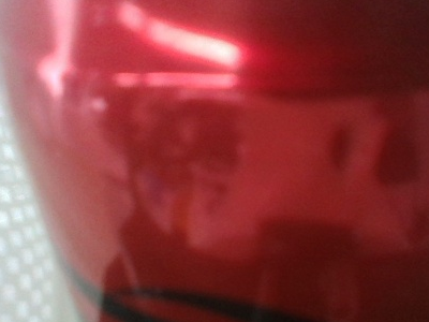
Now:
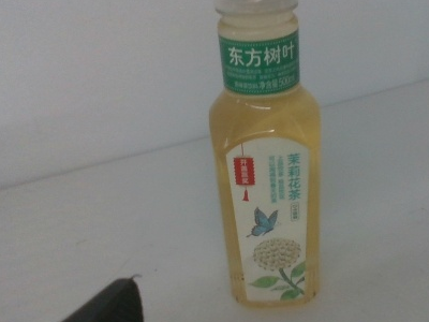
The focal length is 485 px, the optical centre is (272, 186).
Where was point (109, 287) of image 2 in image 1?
on the gripper
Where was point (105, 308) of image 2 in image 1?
on the gripper
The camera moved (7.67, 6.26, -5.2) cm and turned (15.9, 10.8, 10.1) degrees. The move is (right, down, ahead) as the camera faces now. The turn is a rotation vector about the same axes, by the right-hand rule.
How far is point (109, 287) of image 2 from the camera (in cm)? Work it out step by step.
Match in image 1: it moves with the camera, so can't triangulate
Estimated depth ≈ 11.1 cm
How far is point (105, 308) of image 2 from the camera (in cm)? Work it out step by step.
Match in image 1: it moves with the camera, so can't triangulate
Estimated depth ≈ 9.9 cm
